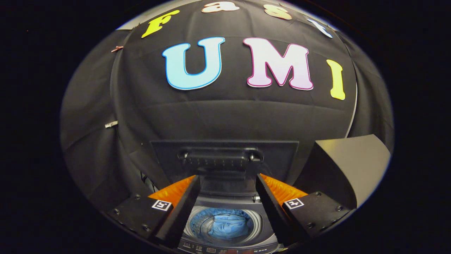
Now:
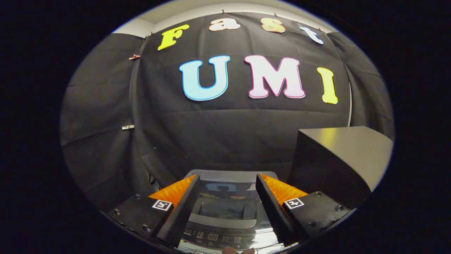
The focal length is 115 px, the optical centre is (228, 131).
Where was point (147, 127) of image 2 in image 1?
[131, 122]
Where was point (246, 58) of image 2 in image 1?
[245, 40]
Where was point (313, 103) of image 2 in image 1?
[320, 97]
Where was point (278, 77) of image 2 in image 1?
[284, 64]
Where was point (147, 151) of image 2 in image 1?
[135, 148]
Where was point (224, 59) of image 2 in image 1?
[218, 40]
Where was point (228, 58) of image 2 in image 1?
[223, 39]
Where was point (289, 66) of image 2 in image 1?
[296, 53]
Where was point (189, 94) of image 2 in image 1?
[173, 83]
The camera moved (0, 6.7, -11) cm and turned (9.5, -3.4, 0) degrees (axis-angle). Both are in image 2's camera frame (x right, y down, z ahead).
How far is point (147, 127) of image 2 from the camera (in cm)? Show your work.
In image 1: (131, 122)
Lens distortion: too large to triangulate
Estimated depth ~ 73.0 cm
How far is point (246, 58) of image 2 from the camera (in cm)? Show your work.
In image 1: (245, 40)
Lens distortion: too large to triangulate
Estimated depth ~ 57.3 cm
